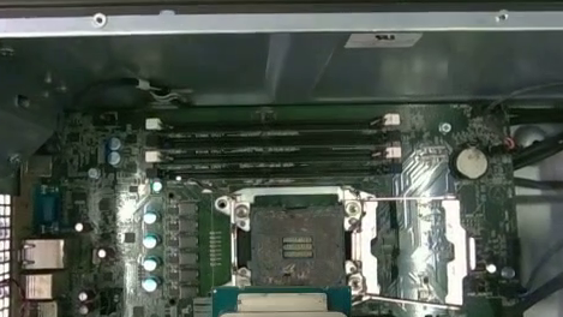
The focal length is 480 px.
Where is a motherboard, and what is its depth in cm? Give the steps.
Pixel: (161, 208)
Endpoints: (23, 251), (517, 251)
Size in the image = 517 - 23 = 494 px
True size ~ 30.2 cm
Distance from the camera = focal length * true size / size in the image = 480 * 30.2 / 494 = 29.3 cm
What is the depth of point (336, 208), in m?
0.301
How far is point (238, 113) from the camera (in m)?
0.310
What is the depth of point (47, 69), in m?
0.229
